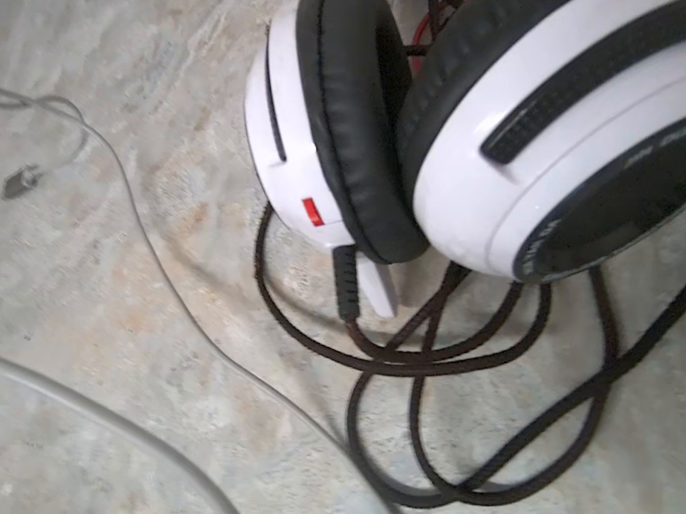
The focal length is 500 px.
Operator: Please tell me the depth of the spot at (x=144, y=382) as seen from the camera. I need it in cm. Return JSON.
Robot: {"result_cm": 29.5}
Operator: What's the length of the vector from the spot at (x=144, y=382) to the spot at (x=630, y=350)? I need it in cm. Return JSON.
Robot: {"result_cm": 25.2}
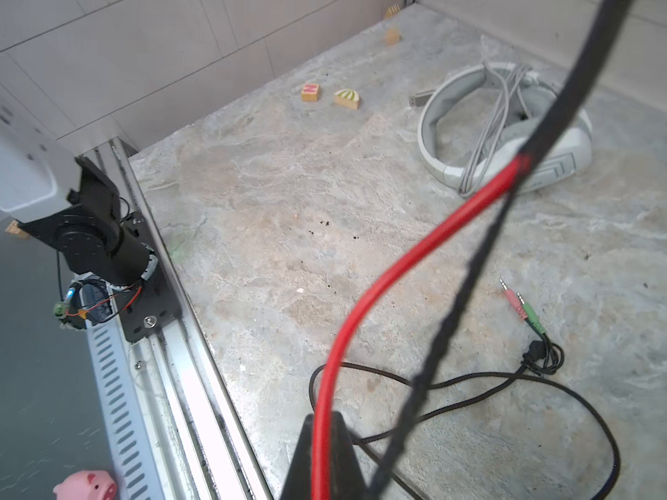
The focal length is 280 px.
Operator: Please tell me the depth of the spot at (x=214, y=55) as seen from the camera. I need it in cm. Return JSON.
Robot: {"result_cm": 56.8}
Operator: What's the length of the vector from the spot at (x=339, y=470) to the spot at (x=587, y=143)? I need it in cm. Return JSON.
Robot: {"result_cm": 40.2}
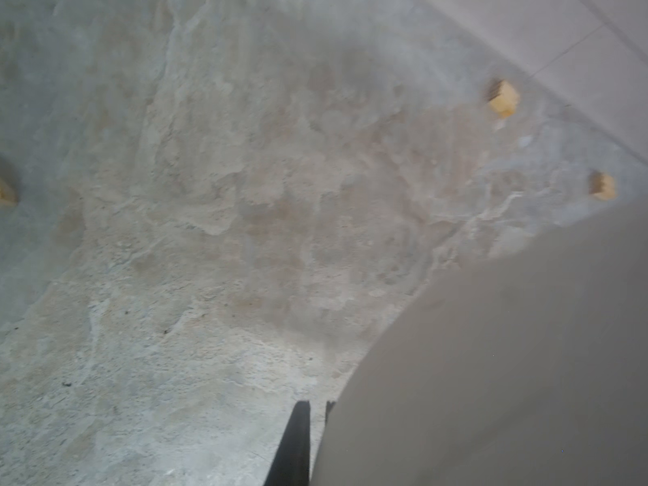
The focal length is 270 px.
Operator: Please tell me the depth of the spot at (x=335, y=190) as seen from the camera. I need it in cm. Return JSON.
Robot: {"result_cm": 25.2}
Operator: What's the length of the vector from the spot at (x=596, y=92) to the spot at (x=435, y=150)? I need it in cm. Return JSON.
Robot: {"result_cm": 34.9}
